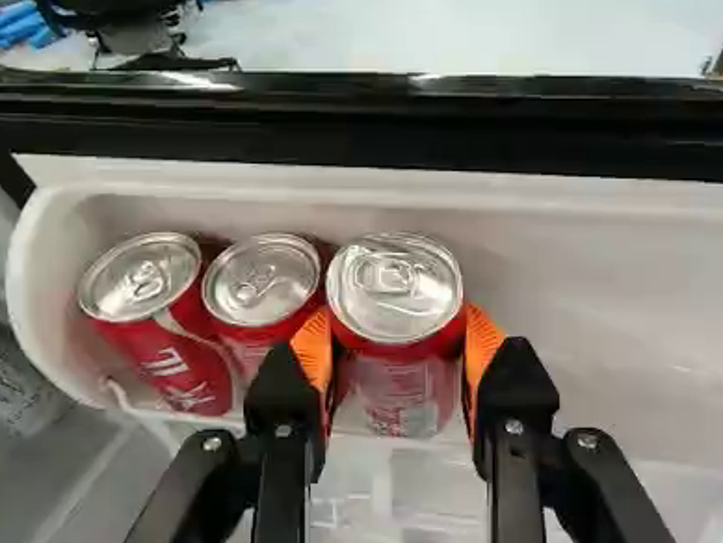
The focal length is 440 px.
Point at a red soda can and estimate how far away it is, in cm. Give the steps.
Pixel: (262, 281)
Edge pixels: (218, 336), (307, 240)
Span in the image = √((307 - 218)² + (336 - 240)²) = 131 px
True span ≈ 5.8 cm
Distance = focal length · true span / span in the image = 440 · 5.8 / 131 = 19.5 cm
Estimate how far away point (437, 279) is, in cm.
18.0
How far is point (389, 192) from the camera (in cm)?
18.5
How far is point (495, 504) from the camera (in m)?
0.11
